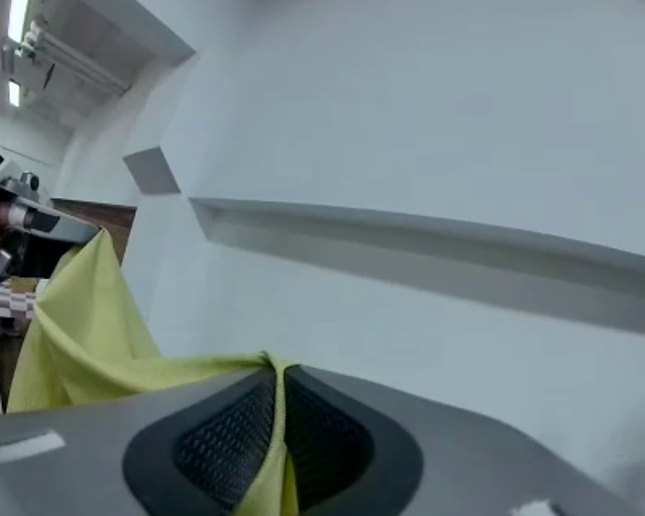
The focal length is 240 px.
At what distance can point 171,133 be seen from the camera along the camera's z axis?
2.491 feet

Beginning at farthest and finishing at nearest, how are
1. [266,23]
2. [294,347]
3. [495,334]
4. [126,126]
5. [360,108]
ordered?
[126,126] → [266,23] → [294,347] → [360,108] → [495,334]

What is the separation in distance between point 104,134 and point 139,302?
2.629 metres

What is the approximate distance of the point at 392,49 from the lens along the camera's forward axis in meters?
0.641

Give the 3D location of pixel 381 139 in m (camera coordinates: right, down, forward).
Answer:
(0.161, -0.309, 0.605)

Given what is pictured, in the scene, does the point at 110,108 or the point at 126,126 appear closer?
the point at 126,126

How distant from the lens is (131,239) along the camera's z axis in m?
0.983

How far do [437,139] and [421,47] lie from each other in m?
0.366

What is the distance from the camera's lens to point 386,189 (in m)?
0.578

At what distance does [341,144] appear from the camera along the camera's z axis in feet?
2.126

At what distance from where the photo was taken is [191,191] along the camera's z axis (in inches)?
34.55

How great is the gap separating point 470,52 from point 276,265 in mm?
925

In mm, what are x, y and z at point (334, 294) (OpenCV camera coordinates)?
(38, 112, 752)

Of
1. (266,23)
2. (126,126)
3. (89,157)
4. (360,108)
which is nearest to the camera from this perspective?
(360,108)

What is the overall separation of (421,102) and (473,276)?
1.575ft

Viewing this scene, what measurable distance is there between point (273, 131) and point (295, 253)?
429 millimetres

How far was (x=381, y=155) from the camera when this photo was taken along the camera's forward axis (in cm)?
59.7

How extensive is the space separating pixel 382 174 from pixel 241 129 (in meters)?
0.586

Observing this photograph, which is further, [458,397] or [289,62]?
[289,62]

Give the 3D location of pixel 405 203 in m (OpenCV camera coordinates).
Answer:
(0.194, -0.123, 0.554)

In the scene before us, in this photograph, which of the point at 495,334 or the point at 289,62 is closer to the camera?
the point at 495,334

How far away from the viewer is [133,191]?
124.6 centimetres

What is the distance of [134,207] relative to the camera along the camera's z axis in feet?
3.926
